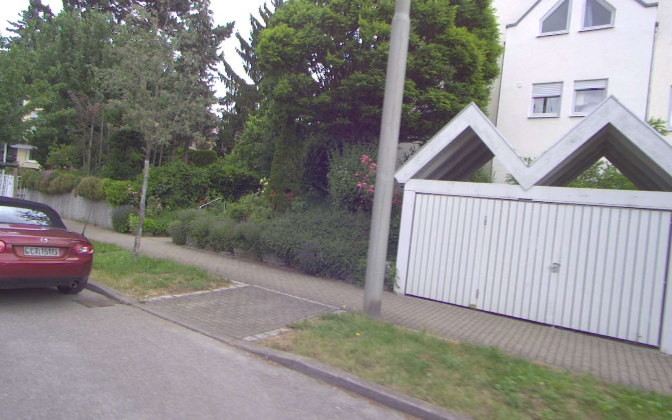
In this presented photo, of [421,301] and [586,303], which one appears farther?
[421,301]

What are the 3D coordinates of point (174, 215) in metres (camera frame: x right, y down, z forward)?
(-5.96, 0.19, 14.90)

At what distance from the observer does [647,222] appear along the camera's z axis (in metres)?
6.19

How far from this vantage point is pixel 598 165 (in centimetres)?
1086

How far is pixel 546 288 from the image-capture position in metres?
6.86

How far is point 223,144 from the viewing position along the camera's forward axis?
106 ft

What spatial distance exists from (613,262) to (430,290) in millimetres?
3138

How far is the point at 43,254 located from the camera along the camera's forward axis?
16.5ft

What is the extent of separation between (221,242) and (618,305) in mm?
9145

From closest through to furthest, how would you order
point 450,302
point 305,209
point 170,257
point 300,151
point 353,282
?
point 450,302, point 353,282, point 170,257, point 305,209, point 300,151

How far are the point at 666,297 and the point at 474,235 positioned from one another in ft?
10.00

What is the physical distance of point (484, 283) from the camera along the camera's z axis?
7411 millimetres

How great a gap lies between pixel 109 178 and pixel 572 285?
15477 mm

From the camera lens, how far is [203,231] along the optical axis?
11.5m

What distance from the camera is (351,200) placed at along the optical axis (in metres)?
10.5

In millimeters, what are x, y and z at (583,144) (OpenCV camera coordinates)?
(4215, -1067, 6731)

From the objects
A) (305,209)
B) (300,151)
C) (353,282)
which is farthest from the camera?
(300,151)

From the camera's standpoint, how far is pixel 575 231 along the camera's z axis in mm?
6662

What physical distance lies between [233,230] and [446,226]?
19.8 ft

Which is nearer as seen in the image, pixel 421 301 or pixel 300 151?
pixel 421 301

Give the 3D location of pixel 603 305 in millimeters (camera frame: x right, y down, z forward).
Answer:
(4352, 1487, 6340)

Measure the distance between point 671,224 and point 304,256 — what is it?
22.4ft

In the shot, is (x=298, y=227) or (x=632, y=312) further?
(x=298, y=227)
